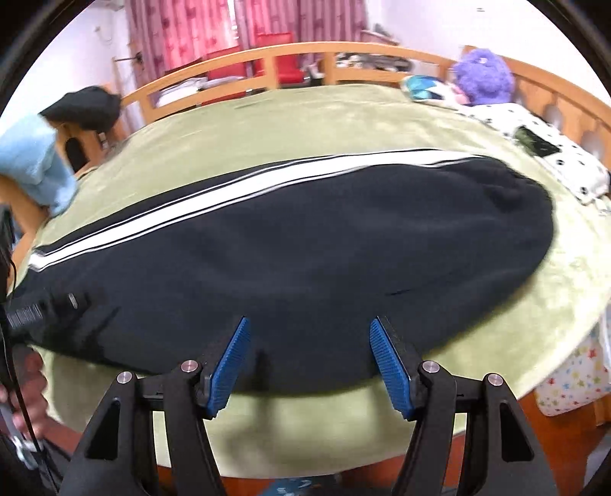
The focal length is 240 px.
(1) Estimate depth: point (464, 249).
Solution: Maybe 19.3 cm.
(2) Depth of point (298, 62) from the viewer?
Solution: Its depth is about 163.8 cm.
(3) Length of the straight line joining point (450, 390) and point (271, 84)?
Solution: approx 124.1 cm
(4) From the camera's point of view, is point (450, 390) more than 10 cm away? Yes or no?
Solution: No
